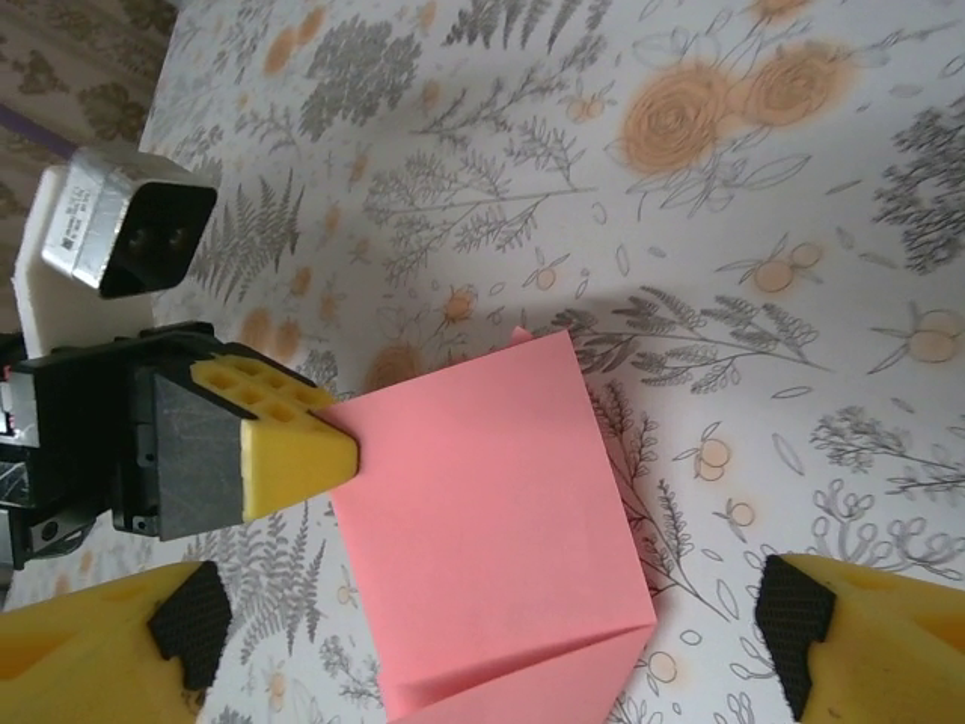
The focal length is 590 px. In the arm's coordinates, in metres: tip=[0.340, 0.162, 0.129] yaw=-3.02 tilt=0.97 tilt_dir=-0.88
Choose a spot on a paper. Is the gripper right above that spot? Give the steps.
Paper: at (501, 581)
Where the gripper would land: (728, 570)
Offset right in the picture ~ -0.063 m
Offset up in the picture ~ -0.002 m
Picture right, in the arm's axes = (cos(yaw), sin(yaw)) = (cos(-3.02), sin(-3.02)) = (-0.993, -0.121)
Picture up, in the arm's axes = (-sin(yaw), cos(yaw)) = (0.121, -0.993)
Move = offset right * picture right + offset up * picture up = -0.063 * (-0.993, -0.121) + (-0.002) * (0.121, -0.993) = (0.062, 0.010) m
New position = tip + move = (0.340, 0.162) + (0.062, 0.010) = (0.402, 0.172) m
Distance to move = sqrt(0.062**2 + 0.010**2) = 0.063 m
Lined up (within 0.02 m)? 0.063 >= 0.02, so no
